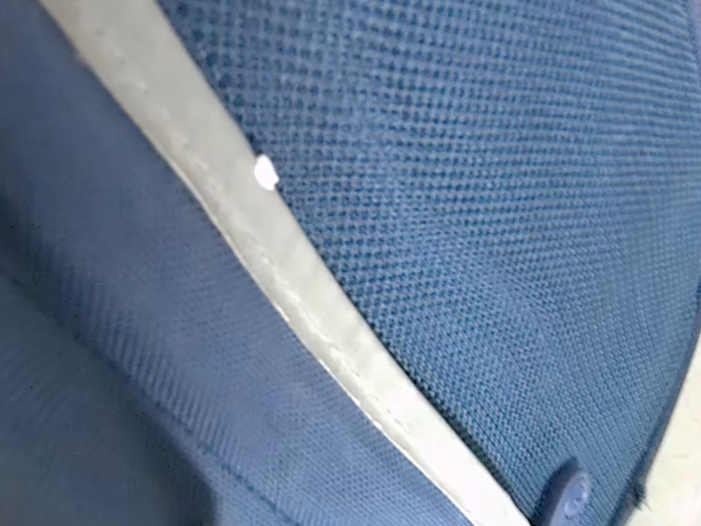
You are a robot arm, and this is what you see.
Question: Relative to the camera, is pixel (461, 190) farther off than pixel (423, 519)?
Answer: no

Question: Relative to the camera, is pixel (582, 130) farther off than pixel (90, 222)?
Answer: yes

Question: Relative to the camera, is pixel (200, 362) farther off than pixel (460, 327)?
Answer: no

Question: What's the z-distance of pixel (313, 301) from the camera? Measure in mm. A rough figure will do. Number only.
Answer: 95

